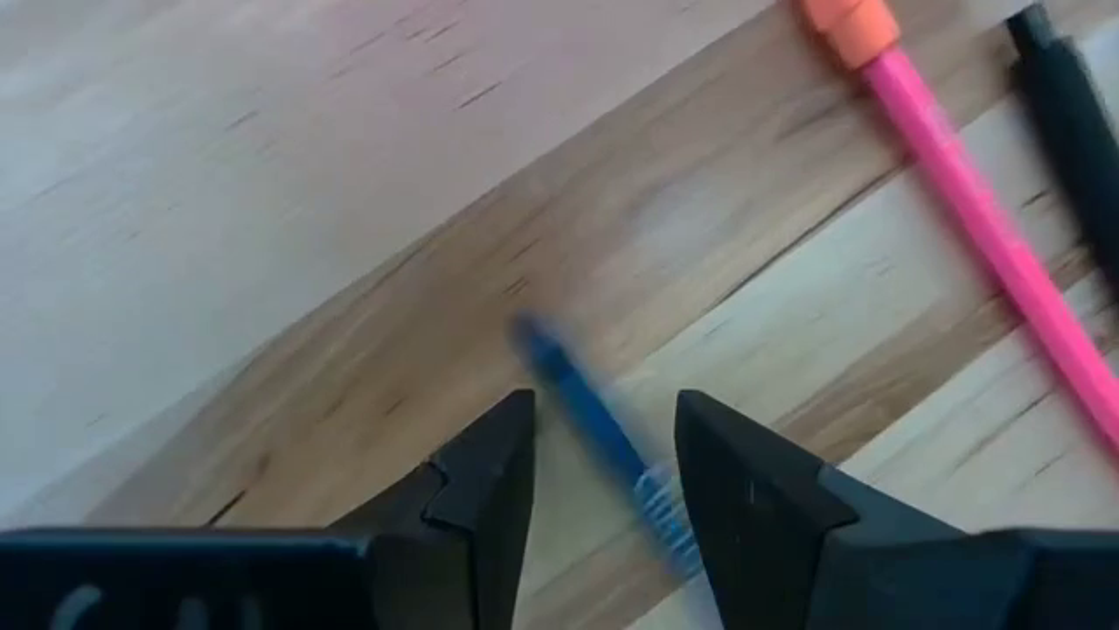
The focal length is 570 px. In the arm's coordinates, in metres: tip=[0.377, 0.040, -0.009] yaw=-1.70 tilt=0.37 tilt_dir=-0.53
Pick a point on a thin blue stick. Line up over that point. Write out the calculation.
Thin blue stick: pixel (593, 422)
Where the gripper would land: (612, 416)
Gap right in the image ≈ -0.004 m
Gap up in the image ≈ -0.002 m
Image right, in the arm's axes = (cos(yaw), sin(yaw)) = (cos(-1.70), sin(-1.70)) = (-0.129, -0.992)
Image up, in the arm's axes = (-sin(yaw), cos(yaw)) = (0.992, -0.129)
Move = gap right × image right + gap up × image up = -0.004 × (-0.129, -0.992) + (-0.002) × (0.992, -0.129) = (-0.001, 0.004) m
New position = tip + move = (0.377, 0.040) + (-0.001, 0.004) = (0.376, 0.044) m
Distance to move = √((-0.001)² + 0.004²) = 0.004 m
Lined up before the move (within 0.02 m)? 0.004 < 0.02, so yes
